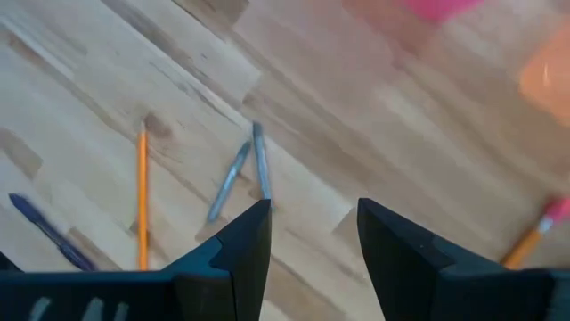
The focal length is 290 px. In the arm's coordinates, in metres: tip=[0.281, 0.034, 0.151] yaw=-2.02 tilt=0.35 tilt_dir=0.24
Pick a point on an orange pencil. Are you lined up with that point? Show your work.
Orange pencil: at (143, 196)
Spot straight below the gripper: (340, 165)
Gap right in the picture ~ -0.201 m
Gap up in the picture ~ -0.036 m
Picture right, in the arm's axes = (cos(yaw), sin(yaw)) = (cos(-2.02), sin(-2.02)) = (-0.434, -0.901)
Picture up, in the arm's axes = (-sin(yaw), cos(yaw)) = (0.901, -0.434)
Move = gap right * picture right + gap up * picture up = -0.201 * (-0.434, -0.901) + (-0.036) * (0.901, -0.434) = (0.055, 0.197) m
Target = tip + move = (0.281, 0.034) + (0.055, 0.197) = (0.336, 0.231) m
Length of the move = sqrt(0.055**2 + 0.197**2) = 0.205 m
Lined up (within 0.02 m)? 0.205 >= 0.02, so no
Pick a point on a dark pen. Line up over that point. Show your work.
Dark pen: at (49, 234)
Spot straight below the gripper: (340, 165)
Gap right in the picture ~ -0.328 m
Gap up in the picture ~ -0.086 m
Picture right, in the arm's axes = (cos(yaw), sin(yaw)) = (cos(-2.02), sin(-2.02)) = (-0.434, -0.901)
Picture up, in the arm's axes = (-sin(yaw), cos(yaw)) = (0.901, -0.434)
Move = gap right * picture right + gap up * picture up = -0.328 * (-0.434, -0.901) + (-0.086) * (0.901, -0.434) = (0.065, 0.333) m
Target = tip + move = (0.281, 0.034) + (0.065, 0.333) = (0.346, 0.367) m
Length of the move = sqrt(0.065**2 + 0.333**2) = 0.339 m
Lined up to begin with (within 0.02 m)? 0.339 >= 0.02, so no
